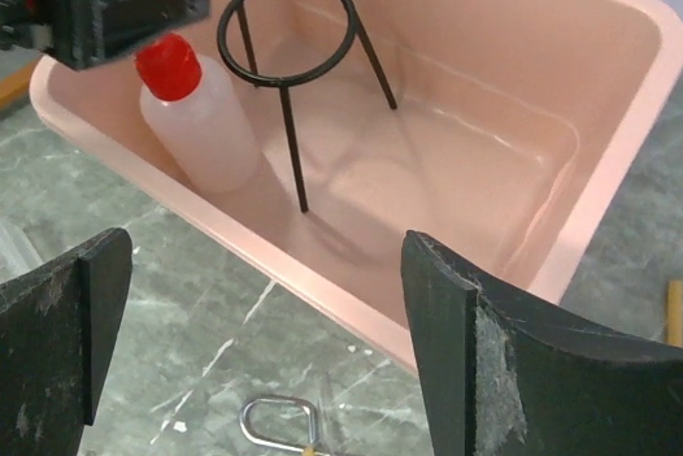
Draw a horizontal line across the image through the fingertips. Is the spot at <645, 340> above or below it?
Below.
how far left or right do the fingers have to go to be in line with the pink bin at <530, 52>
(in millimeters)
150 millimeters right.
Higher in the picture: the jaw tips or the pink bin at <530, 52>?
The pink bin at <530, 52>.
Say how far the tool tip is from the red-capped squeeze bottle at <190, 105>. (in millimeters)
198 millimeters.
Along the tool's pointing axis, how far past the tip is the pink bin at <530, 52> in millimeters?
189 millimeters.
